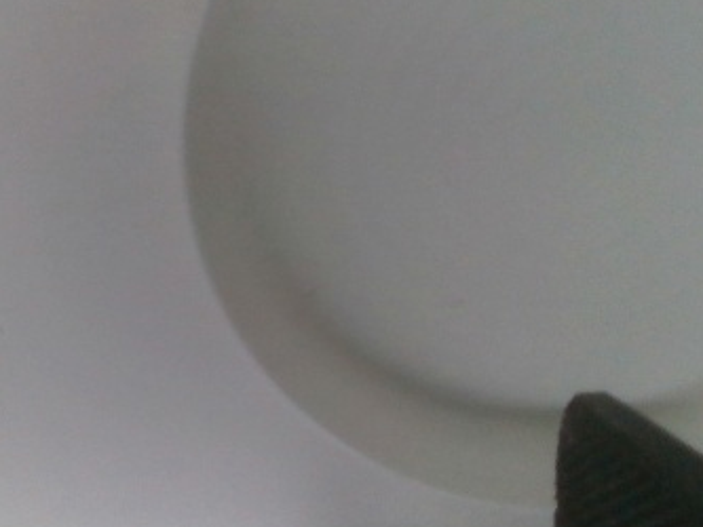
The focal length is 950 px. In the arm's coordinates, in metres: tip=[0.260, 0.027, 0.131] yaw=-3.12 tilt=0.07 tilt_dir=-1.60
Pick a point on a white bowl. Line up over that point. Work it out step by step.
White bowl: pixel (549, 148)
Going straight down, the gripper lands at: (250, 205)
Error right in the image ≈ 0.070 m
Error up in the image ≈ 0.010 m
Image right, in the arm's axes = (cos(yaw), sin(yaw)) = (cos(-3.12), sin(-3.12)) = (-1.000, -0.022)
Image up, in the arm's axes = (-sin(yaw), cos(yaw)) = (0.022, -1.000)
Move = error right · image right + error up · image up = 0.070 · (-1.000, -0.022) + 0.010 · (0.022, -1.000) = (-0.070, -0.012) m
Goal = tip + move = (0.260, 0.027) + (-0.070, -0.012) = (0.190, 0.015) m
Length of the move = √((-0.070)² + (-0.012)²) = 0.071 m
Already lined up (within 0.02 m)? 0.071 ≥ 0.02, so no
